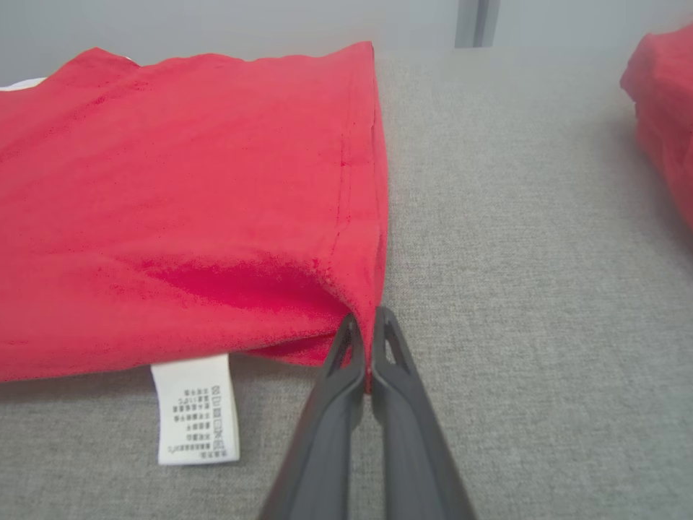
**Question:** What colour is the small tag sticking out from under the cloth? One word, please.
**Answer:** White

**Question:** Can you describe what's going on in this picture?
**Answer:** A dark two-fingered gripper is pinching the edge of a folded piece of red fabric lying on a grey textured surface. A white tag with printed markings pokes out from beneath the fabric, and more red fabric is partly visible at the right edge. The background is a plain pale grey.

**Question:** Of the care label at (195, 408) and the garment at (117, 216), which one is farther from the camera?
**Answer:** The garment is farther.

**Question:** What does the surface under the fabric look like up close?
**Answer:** It is grey with a fine, speckled, woven-looking texture.

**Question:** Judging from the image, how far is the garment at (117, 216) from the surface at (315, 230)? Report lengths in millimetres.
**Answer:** I'd say 97 millimeters.

